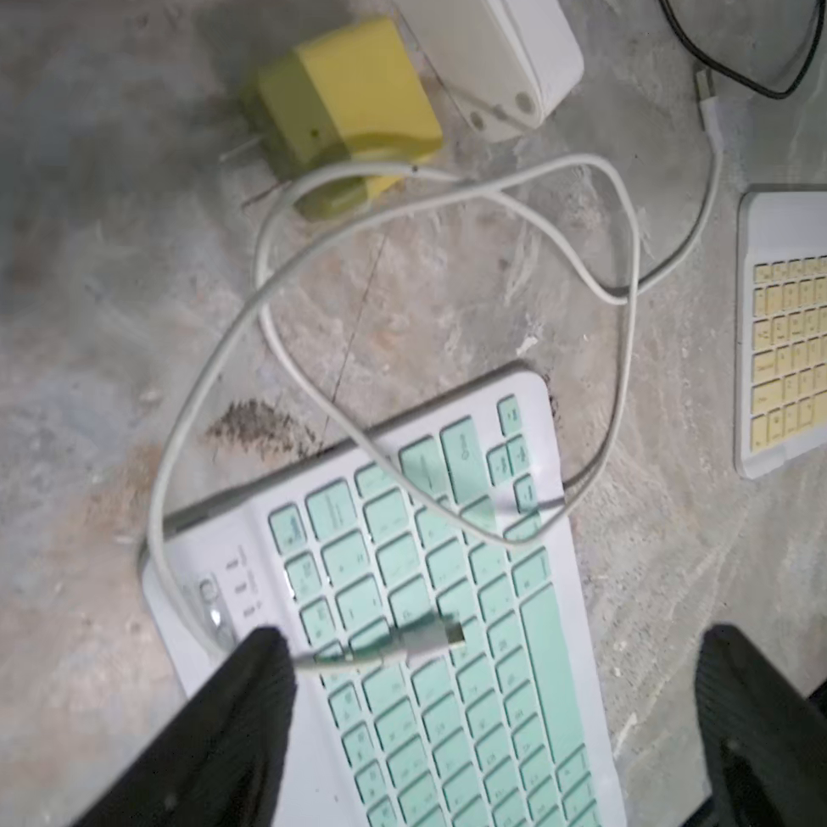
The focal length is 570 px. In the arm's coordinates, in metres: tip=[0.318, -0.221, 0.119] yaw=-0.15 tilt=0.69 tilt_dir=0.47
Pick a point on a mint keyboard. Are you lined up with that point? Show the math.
Mint keyboard: pixel (465, 742)
Going straight down, the gripper lands at: (305, 469)
Gap right in the image ≈ 0.059 m
Gap up in the image ≈ -0.117 m
Image right, in the arm's axes = (cos(yaw), sin(yaw)) = (cos(-0.15), sin(-0.15)) = (0.989, -0.149)
Image up, in the arm's axes = (-sin(yaw), cos(yaw)) = (0.149, 0.989)
Move = gap right × image right + gap up × image up = 0.059 × (0.989, -0.149) + (-0.117) × (0.149, 0.989) = (0.041, -0.125) m
New position = tip + move = (0.318, -0.221) + (0.041, -0.125) = (0.359, -0.346) m
Length of the move = √(0.041² + (-0.125)²) = 0.132 m
Lined up (within 0.02 m)? 0.132 ≥ 0.02, so no
